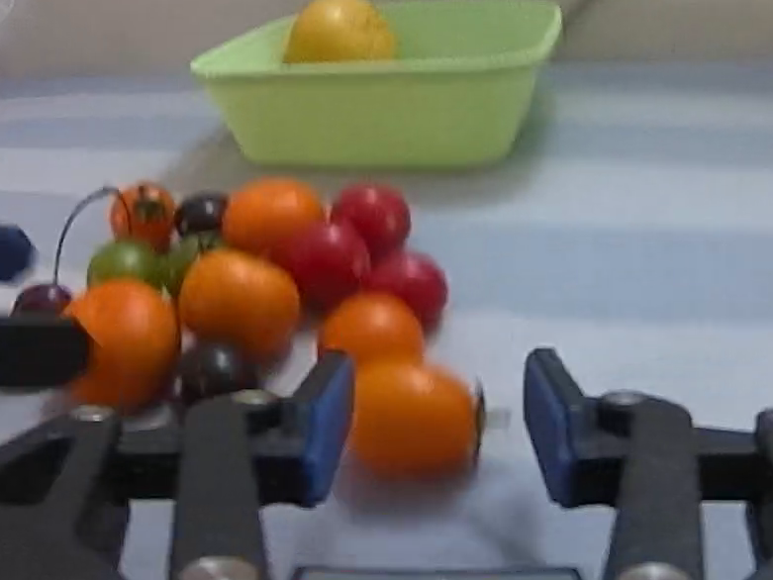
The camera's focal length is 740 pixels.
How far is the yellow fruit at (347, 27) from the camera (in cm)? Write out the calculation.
Physical size ≈ 5.7 cm
Opposite edges: (291, 29), (388, 27)
Size in the image = sqrt((388 - 291)^2 + (29 - 27)^2) = 97 px
Depth = focal length * physical size / size in the image = 740 * 5.7 / 97 = 43.5 cm
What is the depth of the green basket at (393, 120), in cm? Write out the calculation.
Physical size ≈ 15.8 cm
Opposite edges: (193, 77), (535, 87)
Size in the image = sqrt((535 - 193)^2 + (87 - 77)^2) = 342 px
Depth = focal length * physical size / size in the image = 740 * 15.8 / 342 = 34.2 cm
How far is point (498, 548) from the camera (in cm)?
15.3
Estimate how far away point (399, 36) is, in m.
0.466
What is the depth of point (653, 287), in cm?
23.8
